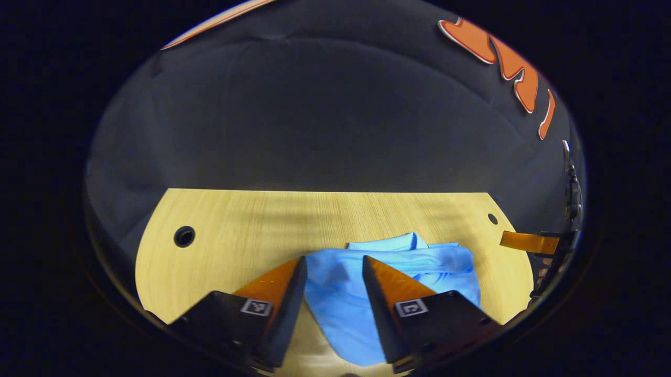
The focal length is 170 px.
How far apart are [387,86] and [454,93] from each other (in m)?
0.128

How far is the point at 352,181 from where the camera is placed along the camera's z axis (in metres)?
0.339

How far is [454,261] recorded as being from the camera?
0.802 feet

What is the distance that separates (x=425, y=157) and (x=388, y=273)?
0.928 ft

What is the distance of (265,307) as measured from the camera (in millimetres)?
60

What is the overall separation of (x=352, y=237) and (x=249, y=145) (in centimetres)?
25.2

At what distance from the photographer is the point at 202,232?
23.5 cm

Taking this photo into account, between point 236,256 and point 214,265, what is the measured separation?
0.047 metres

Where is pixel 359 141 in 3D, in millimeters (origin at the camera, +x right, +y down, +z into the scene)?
(40, -94, 260)

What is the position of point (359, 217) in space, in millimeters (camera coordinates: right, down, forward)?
(49, 55, 326)

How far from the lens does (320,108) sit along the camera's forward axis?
0.674 ft

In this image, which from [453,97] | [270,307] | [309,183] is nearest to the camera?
[270,307]

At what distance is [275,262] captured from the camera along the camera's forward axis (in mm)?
230

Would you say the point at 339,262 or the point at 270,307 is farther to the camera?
the point at 339,262

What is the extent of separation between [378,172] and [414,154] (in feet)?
0.275

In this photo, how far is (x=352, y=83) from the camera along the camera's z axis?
0.573ft

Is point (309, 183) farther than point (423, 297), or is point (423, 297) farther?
point (309, 183)

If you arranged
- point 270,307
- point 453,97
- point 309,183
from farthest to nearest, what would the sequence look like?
point 309,183 > point 453,97 > point 270,307

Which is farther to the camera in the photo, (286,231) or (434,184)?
(434,184)

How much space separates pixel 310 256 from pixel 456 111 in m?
0.380

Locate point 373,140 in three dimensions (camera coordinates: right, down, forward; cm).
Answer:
(6.4, -9.8, 26.0)

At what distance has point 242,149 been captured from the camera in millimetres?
244

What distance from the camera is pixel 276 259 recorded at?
23.4cm
